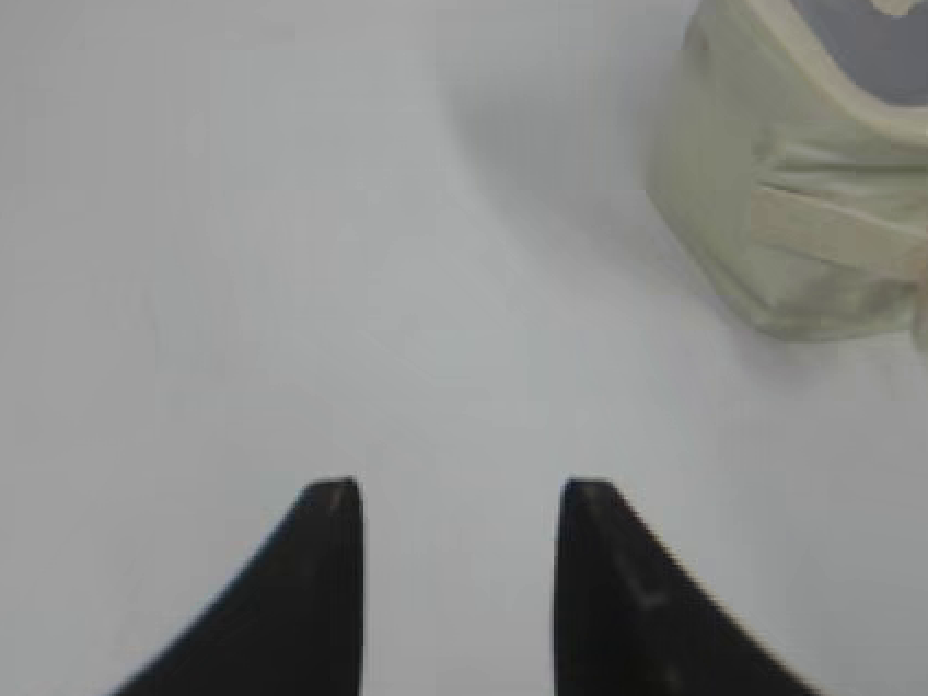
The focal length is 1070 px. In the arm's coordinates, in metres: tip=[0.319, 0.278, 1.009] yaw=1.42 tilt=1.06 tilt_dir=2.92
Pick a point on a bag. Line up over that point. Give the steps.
Bag: pixel (896, 123)
Spot straight below the gripper: below the picture
Error right in the picture ≈ 0.178 m
Error up in the picture ≈ 0.239 m
Picture right, in the arm's axes = (cos(yaw), sin(yaw)) = (cos(1.42), sin(1.42)) = (0.150, 0.989)
Picture up, in the arm's axes = (-sin(yaw), cos(yaw)) = (-0.989, 0.150)
Move = error right × picture right + error up × picture up = 0.178 × (0.150, 0.989) + 0.239 × (-0.989, 0.150) = (-0.210, 0.212) m
Goal = tip + move = (0.319, 0.278) + (-0.210, 0.212) = (0.109, 0.490) m
Distance to move = √((-0.210)² + 0.212²) = 0.298 m
Lined up before the move (within 0.02 m)? 0.298 ≥ 0.02, so no
